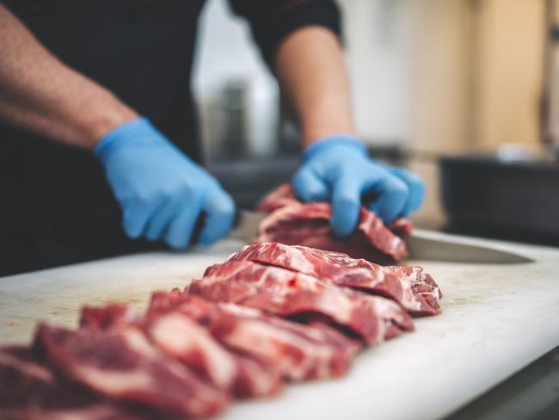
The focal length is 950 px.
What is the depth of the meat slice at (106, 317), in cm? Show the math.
Edges: (79, 322), (141, 315)
Actual size across the view ≈ 4.9 cm
Size in the image = √((141 - 79)² + (322 - 315)²) = 62 px
Depth = focal length · actual size / size in the image = 950 · 4.9 / 62 = 75.1 cm
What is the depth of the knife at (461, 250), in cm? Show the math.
Edges: (407, 247), (533, 259)
Actual size across the view ≈ 13.7 cm
Size in the image = √((533 - 407)² + (259 - 247)²) = 127 px
Depth = focal length · actual size / size in the image = 950 · 13.7 / 127 = 102.5 cm
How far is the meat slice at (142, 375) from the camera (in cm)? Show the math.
Edges: (38, 344), (222, 392)
Actual size across the view ≈ 13.0 cm
Size in the image = √((222 - 38)² + (392 - 344)²) = 190 px
Depth = focal length · actual size / size in the image = 950 · 13.0 / 190 = 65.0 cm
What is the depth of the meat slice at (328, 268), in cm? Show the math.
Edges: (243, 248), (440, 309)
Actual size across the view ≈ 18.6 cm
Size in the image = √((440 - 243)² + (309 - 248)²) = 206 px
Depth = focal length · actual size / size in the image = 950 · 18.6 / 206 = 85.8 cm
